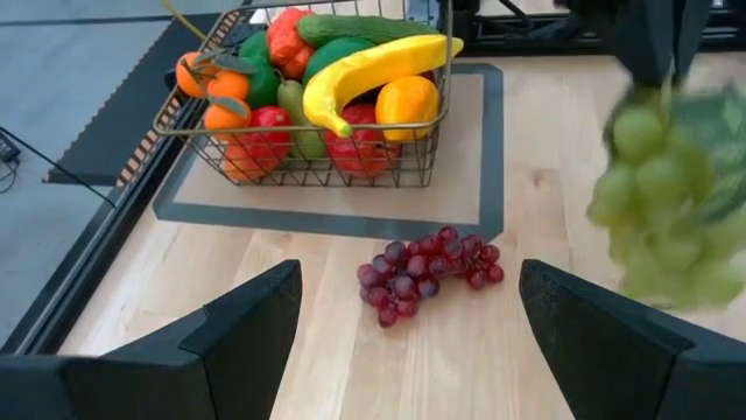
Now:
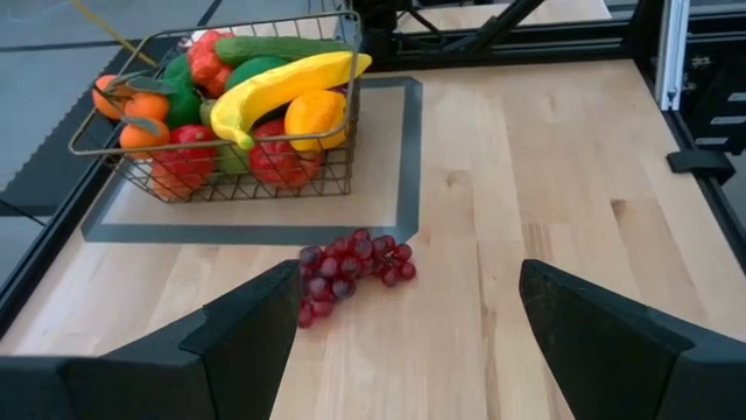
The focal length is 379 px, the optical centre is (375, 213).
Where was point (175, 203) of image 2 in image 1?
[244, 185]
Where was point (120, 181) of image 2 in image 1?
[189, 158]
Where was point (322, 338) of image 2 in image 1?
[404, 339]
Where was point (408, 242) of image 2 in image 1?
[493, 242]
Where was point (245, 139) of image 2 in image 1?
[344, 127]
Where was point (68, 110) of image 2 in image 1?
[119, 83]
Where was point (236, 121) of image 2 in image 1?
[329, 107]
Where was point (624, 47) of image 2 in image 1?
[737, 38]
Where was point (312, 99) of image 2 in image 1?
[406, 86]
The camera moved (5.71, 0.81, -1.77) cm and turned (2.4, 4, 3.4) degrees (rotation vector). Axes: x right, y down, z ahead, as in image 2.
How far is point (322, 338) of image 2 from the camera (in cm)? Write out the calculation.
Match in image 1: (404, 339)
Lens distortion: small
With the camera's turn undone = (404, 339) rotated by (-2.4, -4, -3.4) degrees = (386, 355)
Disparity in x = 386 - 322 = 64 px
Pixels from centre = 386 - 375 = 11 px
Depth = (focal length * move right - pixels from centre * move ahead) / disparity = (379 * 5.71 - 11 * (-1.77)) / 64 = (2164.09 - (-19.47)) / 64 = 2183.56 / 64 = 34.1 cm
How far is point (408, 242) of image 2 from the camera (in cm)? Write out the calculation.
Match in image 1: (493, 242)
Lens distortion: small
With the camera's turn undone = (493, 242) rotated by (-2.4, -4, -3.4) degrees = (467, 251)
Disparity in x = 467 - 408 = 59 px
Pixels from centre = 467 - 375 = 92 px
Depth = (focal length * move right - pixels from centre * move ahead) / disparity = (379 * 5.71 - 92 * (-1.77)) / 59 = (2164.09 - (-162.84)) / 59 = 2326.93 / 59 = 39.4 cm
